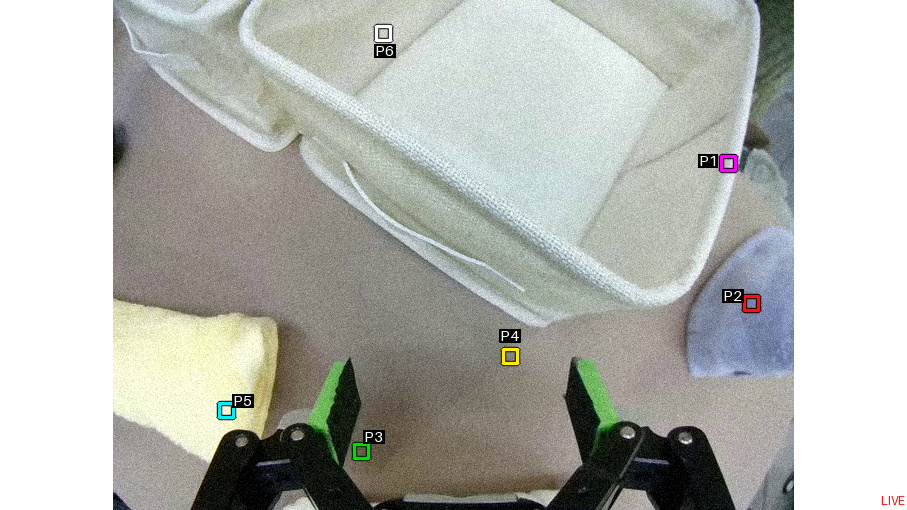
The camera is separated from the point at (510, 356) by 0.252 m.
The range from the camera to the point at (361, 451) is 0.229 m.
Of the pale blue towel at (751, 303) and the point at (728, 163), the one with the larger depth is the pale blue towel at (751, 303).
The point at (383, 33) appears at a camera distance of 0.232 m.
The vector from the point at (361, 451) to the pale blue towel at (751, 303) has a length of 0.278 m.
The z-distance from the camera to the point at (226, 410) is 0.154 m.
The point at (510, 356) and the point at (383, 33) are 0.240 m apart.
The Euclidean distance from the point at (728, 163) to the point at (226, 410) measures 0.261 m.
